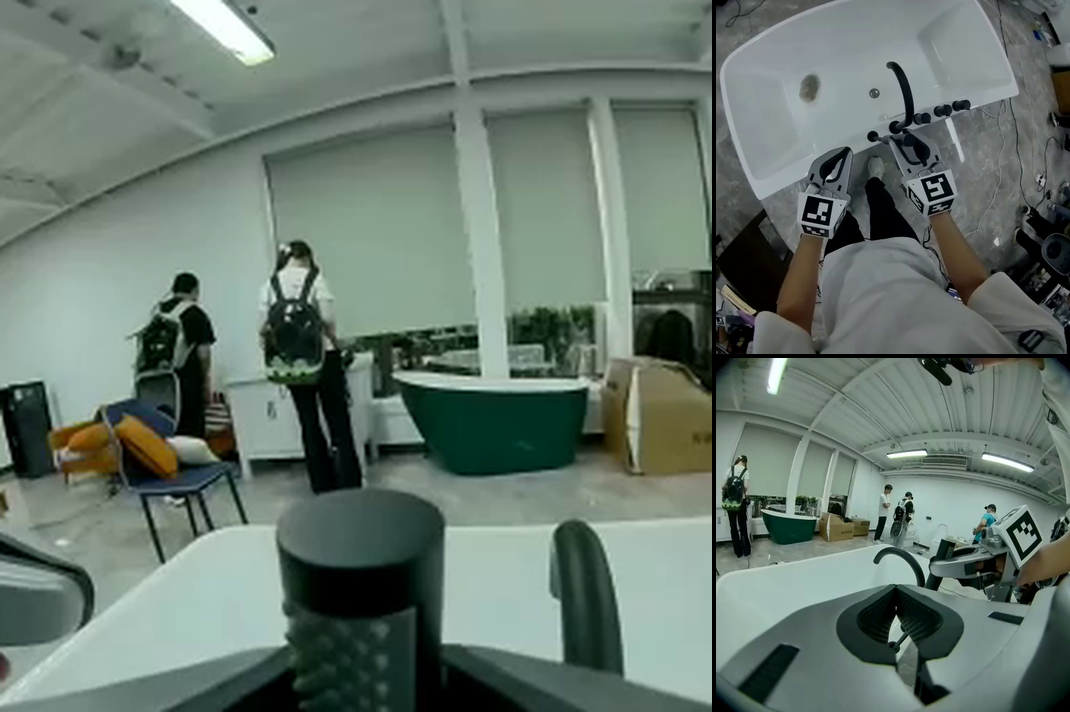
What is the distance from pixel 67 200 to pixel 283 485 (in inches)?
128.25

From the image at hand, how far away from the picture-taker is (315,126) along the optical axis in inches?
123.26

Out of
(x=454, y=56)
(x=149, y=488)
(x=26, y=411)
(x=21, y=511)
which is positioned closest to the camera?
(x=149, y=488)

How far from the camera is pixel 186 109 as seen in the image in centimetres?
276.0

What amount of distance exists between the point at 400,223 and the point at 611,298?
62.74 inches

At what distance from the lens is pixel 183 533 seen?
2198 mm

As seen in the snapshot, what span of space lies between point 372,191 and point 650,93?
2.130 metres

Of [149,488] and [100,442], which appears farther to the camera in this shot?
[100,442]

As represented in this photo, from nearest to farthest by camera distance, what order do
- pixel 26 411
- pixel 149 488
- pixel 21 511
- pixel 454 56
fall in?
pixel 149 488 → pixel 454 56 → pixel 21 511 → pixel 26 411

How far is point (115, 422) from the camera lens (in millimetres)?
1796

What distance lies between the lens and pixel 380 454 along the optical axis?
323.6 centimetres

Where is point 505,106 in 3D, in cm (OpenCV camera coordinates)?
(101.1, -177.8, 279.7)

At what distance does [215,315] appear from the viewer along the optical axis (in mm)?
3482

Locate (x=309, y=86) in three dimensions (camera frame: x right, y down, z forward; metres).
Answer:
(-0.340, -1.898, 2.872)

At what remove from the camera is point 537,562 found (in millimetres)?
662

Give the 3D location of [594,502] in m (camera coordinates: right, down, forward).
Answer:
(1.217, 0.720, 1.921)

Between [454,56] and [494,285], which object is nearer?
[454,56]

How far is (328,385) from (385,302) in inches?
42.70

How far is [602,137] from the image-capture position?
2.637 meters

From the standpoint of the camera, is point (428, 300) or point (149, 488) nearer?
point (149, 488)

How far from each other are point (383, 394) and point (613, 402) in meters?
1.702

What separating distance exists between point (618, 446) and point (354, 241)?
232.9cm

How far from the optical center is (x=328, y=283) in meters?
3.336
